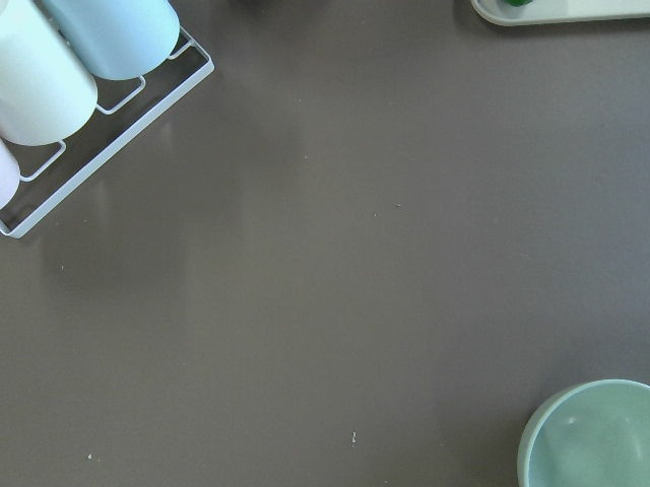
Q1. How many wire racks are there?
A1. There is one wire rack.

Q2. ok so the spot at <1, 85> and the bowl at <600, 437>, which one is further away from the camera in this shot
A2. bowl at <600, 437>

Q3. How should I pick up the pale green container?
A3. Grip its rim gently and keep it upright.

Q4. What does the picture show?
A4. A dark grey-brown surface with pastel cups on a white wire rack, a pale green bowl or cup, a white tray-like item holding something green, and a few crumbs.

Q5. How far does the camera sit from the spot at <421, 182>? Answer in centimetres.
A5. 40.8

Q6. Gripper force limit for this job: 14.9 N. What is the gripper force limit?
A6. The gripper force limit is 14.9 N.

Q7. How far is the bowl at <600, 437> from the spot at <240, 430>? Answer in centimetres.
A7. 28.6

